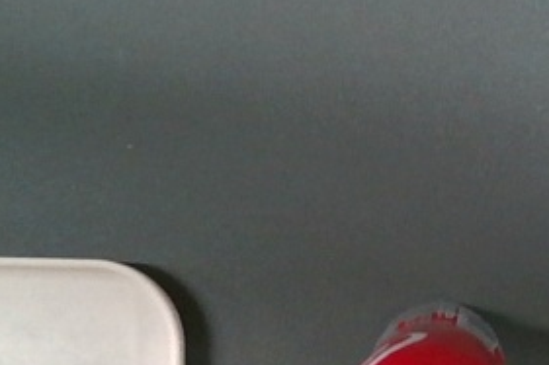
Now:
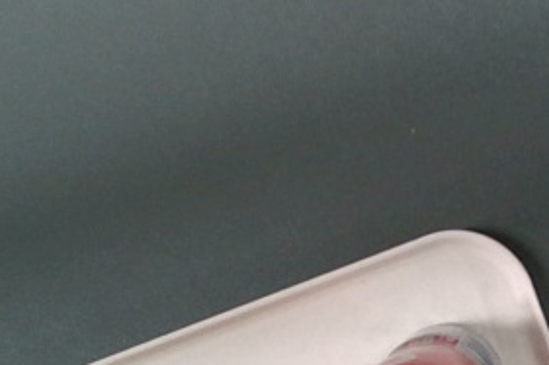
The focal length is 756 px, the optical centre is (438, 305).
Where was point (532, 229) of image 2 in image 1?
[212, 305]
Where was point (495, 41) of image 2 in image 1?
[243, 107]
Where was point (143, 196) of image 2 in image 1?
out of view
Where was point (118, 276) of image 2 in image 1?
out of view
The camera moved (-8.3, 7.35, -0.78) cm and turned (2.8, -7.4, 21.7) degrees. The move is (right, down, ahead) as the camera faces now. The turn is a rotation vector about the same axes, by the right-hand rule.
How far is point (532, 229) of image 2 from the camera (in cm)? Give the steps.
In image 1: (212, 305)
Lens distortion: small
Without the rotation = (212, 305) rotated by (-2.8, 7.4, -21.7) degrees = (334, 404)
Parallax in x = 334 − 532 = -198 px
Pixels from centre = 334 − 438 = -104 px
Depth = (focal length × move right − pixels from centre × move ahead) / parallax = (756 × (-8.3) − (-104) × (-0.78)) / (-198) = (-6274.8 − 81.12) / (-198) = -6355.92 / (-198) = 32.1 cm
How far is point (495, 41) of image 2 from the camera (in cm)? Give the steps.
In image 1: (243, 107)
Lens distortion: small
Without the rotation = (243, 107) rotated by (-2.8, 7.4, -21.7) degrees = (294, 215)
Parallax in x = 294 − 495 = -201 px
Pixels from centre = 294 − 438 = -144 px
Depth = (focal length × move right − pixels from centre × move ahead) / parallax = (756 × (-8.3) − (-144) × (-0.78)) / (-201) = (-6274.8 − 112.32) / (-201) = -6387.12 / (-201) = 31.8 cm
